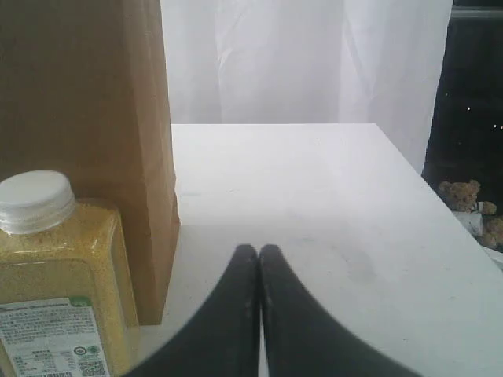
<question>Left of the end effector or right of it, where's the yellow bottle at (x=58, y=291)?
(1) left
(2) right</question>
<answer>(1) left</answer>
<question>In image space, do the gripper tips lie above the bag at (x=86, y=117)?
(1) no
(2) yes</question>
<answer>(1) no</answer>
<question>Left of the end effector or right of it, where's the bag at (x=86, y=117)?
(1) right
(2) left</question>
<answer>(2) left</answer>
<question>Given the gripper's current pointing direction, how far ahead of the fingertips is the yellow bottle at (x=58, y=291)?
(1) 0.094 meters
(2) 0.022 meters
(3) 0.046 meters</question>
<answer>(1) 0.094 meters</answer>
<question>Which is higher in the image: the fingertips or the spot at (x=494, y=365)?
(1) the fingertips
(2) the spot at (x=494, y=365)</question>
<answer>(1) the fingertips</answer>
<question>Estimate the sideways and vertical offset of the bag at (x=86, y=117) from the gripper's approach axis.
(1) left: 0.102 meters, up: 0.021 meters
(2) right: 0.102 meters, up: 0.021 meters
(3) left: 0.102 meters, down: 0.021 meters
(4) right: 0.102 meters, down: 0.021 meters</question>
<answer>(1) left: 0.102 meters, up: 0.021 meters</answer>
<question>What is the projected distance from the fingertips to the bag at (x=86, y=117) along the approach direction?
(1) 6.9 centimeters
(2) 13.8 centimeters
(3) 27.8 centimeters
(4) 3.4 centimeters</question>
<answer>(2) 13.8 centimeters</answer>
